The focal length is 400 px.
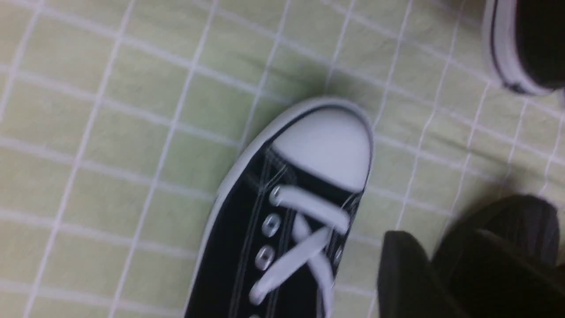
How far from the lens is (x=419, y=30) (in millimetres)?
327

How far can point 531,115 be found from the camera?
368 millimetres

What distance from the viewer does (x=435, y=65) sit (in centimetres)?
33.3

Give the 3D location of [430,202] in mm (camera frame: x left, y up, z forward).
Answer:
(-123, -33, 338)

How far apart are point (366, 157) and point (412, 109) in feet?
0.309

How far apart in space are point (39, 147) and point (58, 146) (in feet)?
0.035

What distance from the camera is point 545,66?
0.767ft

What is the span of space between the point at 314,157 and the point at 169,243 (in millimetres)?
116

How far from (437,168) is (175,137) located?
0.708ft

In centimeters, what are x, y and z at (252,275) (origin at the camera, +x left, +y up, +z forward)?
(1.8, -6.4, 22.7)

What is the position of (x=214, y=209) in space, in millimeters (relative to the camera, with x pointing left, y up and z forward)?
(48, -31, 272)

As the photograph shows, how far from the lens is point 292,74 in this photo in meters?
0.294

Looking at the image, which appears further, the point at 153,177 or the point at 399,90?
the point at 399,90

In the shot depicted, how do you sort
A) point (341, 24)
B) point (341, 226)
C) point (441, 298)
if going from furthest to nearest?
point (341, 24)
point (341, 226)
point (441, 298)

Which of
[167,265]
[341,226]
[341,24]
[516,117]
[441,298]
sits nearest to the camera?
[441,298]

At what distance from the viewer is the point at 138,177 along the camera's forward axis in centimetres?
26.4

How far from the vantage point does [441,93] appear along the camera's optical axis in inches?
13.23

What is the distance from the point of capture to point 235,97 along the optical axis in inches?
11.09

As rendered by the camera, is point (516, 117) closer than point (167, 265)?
No

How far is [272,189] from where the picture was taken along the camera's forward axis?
242mm

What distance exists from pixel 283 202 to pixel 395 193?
0.128 m

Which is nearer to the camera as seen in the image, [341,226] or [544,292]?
[544,292]

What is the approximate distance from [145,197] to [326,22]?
183 mm
